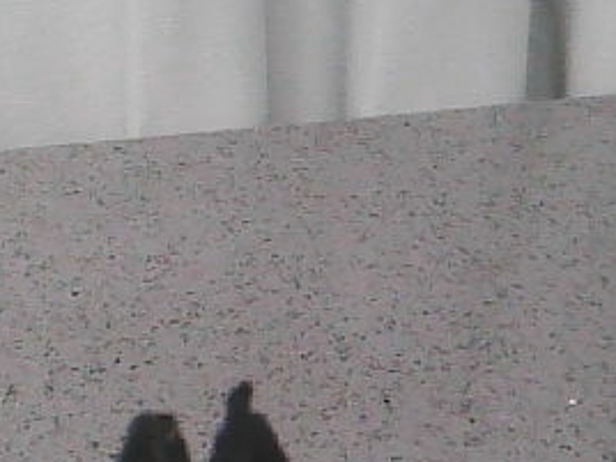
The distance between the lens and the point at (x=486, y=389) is 415mm.
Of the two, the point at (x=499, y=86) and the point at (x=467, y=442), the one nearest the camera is the point at (x=467, y=442).
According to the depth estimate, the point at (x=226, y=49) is 520mm from the camera.
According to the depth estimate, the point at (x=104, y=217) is 486mm from the camera.
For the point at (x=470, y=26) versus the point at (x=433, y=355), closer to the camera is the point at (x=433, y=355).
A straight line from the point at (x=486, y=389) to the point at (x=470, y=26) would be 205mm long.
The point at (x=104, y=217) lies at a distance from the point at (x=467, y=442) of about 185mm.
